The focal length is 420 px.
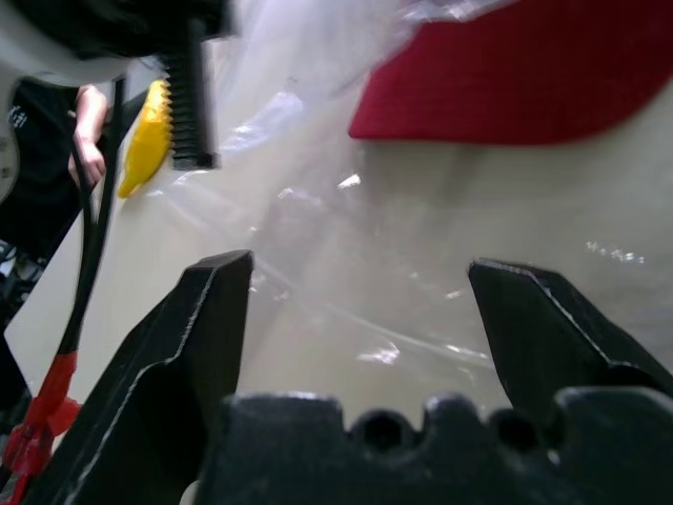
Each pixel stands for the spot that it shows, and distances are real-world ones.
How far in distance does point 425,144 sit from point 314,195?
6.5 centimetres

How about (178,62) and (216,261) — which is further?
(178,62)

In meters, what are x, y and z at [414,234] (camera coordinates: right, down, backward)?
(0.033, -0.007, -0.164)

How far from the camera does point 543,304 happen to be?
0.070 metres

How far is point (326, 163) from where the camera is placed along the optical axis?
8.69 inches

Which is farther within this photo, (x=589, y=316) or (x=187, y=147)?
(x=187, y=147)

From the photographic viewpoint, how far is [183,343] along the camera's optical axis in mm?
60

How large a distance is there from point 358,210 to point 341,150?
0.043 metres

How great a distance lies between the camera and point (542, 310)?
0.232ft

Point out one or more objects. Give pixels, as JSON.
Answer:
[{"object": "cap", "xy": [505, 75]}]

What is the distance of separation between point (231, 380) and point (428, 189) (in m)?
0.117

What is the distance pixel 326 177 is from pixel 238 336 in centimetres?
14.3

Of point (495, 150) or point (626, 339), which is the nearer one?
point (626, 339)

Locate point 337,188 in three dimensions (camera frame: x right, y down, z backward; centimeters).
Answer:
(0.3, -3.2, -20.8)

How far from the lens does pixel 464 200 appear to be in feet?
0.508

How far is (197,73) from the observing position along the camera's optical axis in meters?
0.122

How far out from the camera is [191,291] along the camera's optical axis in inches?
2.74

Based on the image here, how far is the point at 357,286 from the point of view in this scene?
17.1 centimetres
